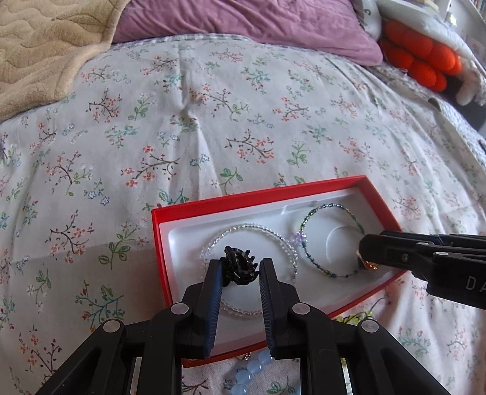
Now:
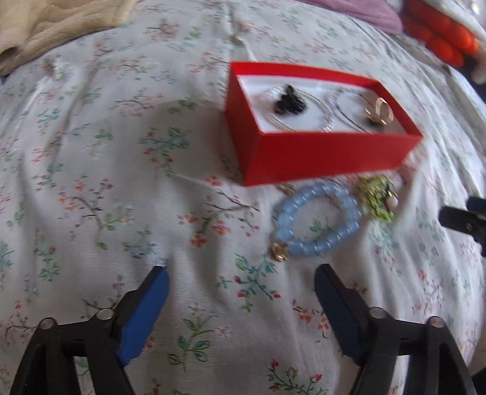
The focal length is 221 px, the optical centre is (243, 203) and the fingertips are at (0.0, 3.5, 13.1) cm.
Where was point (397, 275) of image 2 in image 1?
out of view
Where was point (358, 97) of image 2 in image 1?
[335, 210]
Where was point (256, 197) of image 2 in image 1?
[204, 374]
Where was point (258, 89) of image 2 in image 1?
[193, 238]
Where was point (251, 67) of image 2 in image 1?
[180, 210]
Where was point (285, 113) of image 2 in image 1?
[229, 284]
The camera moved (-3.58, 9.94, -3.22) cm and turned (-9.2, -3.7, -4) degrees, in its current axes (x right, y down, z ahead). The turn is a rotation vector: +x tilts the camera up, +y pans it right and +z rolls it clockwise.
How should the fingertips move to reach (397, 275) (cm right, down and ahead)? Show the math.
Same point in image 1: out of view, so can't triangulate
Depth: about 15.0 cm
Right of the camera: about 13.4 cm
Down from the camera: about 6.2 cm
Offset = (right, down, depth) - fingertips = (13.4, 6.2, 15.0) - (0.0, 3.5, 13.1) = (13.4, 2.7, 1.9) cm
Between the fingers? no
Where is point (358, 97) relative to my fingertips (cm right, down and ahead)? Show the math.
Same point in image 1: (335, 210)
Lens distortion: too large to triangulate
Depth: about 19.4 cm
Right of the camera: about 12.5 cm
Down from the camera: about -11.5 cm
Offset = (right, down, depth) - fingertips = (12.5, -11.5, 19.4) - (0.0, 3.5, 13.1) = (12.5, -15.0, 6.3) cm
Between the fingers? no
